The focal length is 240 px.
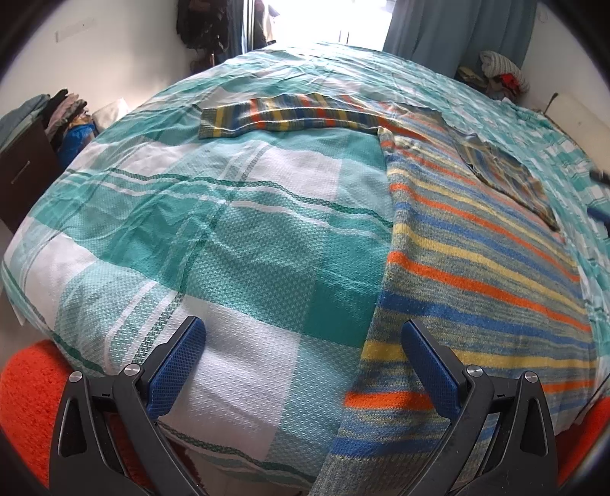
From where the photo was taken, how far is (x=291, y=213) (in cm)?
16.2

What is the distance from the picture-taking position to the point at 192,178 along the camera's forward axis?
185mm

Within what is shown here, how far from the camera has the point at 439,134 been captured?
1.014 ft

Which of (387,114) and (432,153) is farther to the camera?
(387,114)

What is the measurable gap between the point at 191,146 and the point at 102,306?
0.195 m

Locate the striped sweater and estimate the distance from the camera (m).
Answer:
(477, 267), 0.148 m

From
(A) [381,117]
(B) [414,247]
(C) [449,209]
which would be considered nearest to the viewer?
(B) [414,247]

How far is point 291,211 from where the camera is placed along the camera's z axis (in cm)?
16.3

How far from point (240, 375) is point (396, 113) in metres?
0.418

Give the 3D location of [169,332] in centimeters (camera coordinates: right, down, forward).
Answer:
(-6.5, 3.9, 9.9)

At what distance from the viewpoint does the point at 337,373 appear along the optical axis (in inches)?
4.03

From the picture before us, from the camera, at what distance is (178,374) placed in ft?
0.252

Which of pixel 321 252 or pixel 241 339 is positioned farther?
pixel 321 252

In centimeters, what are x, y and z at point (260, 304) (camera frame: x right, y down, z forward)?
(-2.2, 2.7, 12.2)

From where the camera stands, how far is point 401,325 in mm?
120

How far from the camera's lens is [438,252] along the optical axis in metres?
0.152

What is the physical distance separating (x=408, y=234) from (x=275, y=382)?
128 mm

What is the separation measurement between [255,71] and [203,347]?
553 millimetres
